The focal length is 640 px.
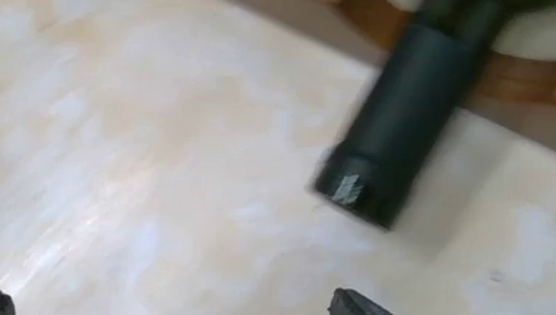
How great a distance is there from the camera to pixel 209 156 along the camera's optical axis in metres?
0.24

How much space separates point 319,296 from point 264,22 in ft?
0.35

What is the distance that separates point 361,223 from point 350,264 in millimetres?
15

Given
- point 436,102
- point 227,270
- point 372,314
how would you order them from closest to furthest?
point 372,314 < point 436,102 < point 227,270

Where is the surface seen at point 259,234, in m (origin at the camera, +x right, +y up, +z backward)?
(-0.007, -0.028, -0.232)

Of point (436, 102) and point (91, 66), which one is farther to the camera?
point (91, 66)

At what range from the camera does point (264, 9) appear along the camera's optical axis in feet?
0.81

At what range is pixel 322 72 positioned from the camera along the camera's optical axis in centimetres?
24.5

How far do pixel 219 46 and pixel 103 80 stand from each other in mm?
49

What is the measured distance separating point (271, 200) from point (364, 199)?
0.05 meters

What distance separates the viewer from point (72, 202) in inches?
9.59

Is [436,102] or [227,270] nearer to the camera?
[436,102]

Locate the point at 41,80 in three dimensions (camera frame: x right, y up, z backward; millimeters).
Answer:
(-99, 32, -258)

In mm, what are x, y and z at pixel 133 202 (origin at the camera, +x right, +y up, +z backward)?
(-56, -17, -241)

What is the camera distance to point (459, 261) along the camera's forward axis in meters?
0.22

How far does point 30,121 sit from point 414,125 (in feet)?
0.50

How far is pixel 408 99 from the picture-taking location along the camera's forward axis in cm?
19.5

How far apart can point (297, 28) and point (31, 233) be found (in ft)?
0.43

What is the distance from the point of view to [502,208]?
0.740 feet

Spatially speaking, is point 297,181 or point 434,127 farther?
point 297,181

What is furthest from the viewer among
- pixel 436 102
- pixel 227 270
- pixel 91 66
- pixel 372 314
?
pixel 91 66

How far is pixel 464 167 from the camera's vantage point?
23.1 centimetres

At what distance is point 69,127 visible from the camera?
0.25 meters
